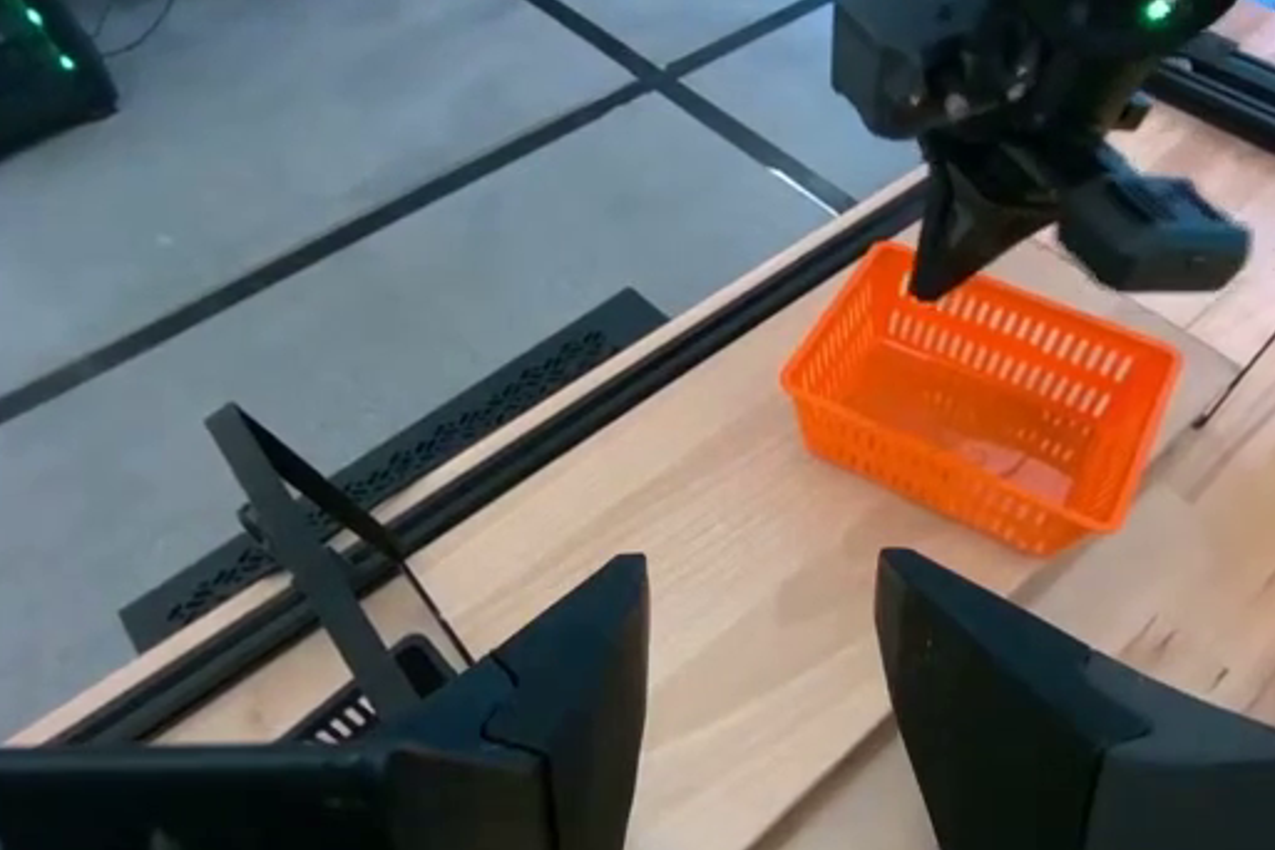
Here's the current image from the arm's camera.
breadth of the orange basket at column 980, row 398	159 mm
